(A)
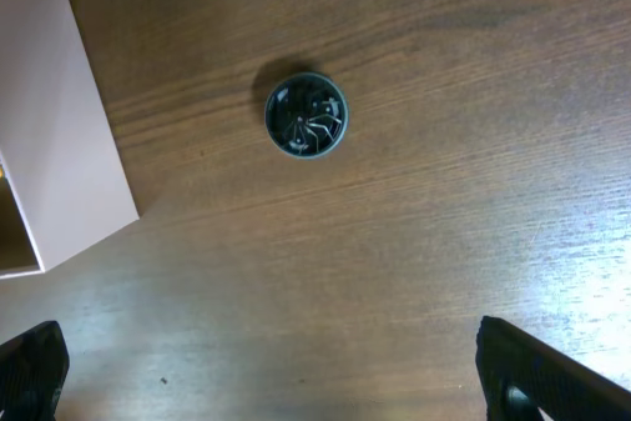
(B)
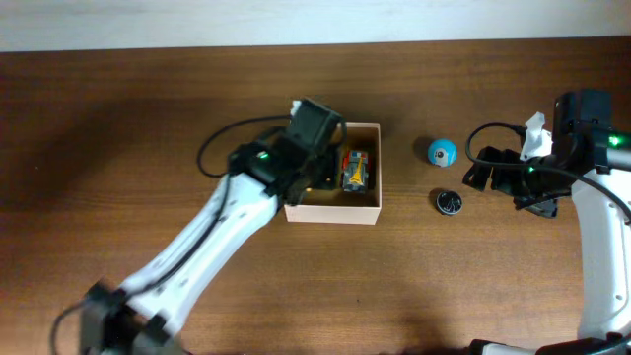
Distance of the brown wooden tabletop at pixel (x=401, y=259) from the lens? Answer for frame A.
286mm

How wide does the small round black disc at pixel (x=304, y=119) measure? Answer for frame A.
52mm

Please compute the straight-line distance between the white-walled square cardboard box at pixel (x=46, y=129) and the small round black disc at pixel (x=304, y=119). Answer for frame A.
173mm

